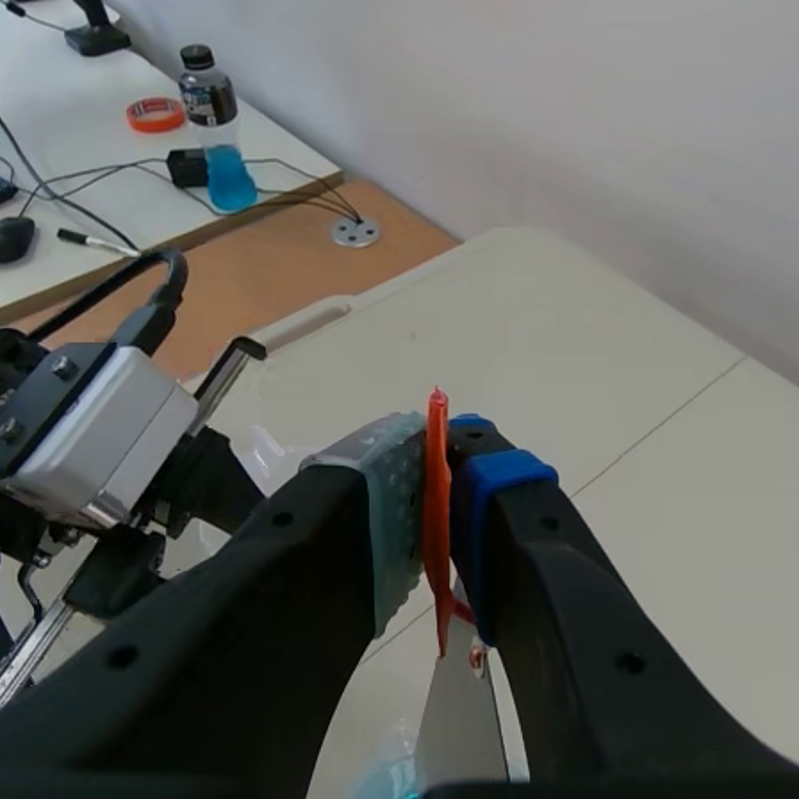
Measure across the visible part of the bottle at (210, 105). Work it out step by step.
Physical size ≈ 22.5 cm
Edge pixels: (197, 45), (233, 209)
Size in pixels = √((233 - 197)² + (209 - 45)²) = 168 px
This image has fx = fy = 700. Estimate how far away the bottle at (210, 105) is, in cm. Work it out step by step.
Distance from the camera = focal length × physical size / size in pixels = 700 × 22.5 / 168 = 93.8 cm
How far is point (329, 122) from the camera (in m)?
1.138
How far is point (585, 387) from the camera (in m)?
0.563
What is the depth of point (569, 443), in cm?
52.6
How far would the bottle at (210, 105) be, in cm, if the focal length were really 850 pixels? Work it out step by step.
Distance from the camera = focal length × physical size / size in pixels = 850 × 22.5 / 168 = 113.8 cm
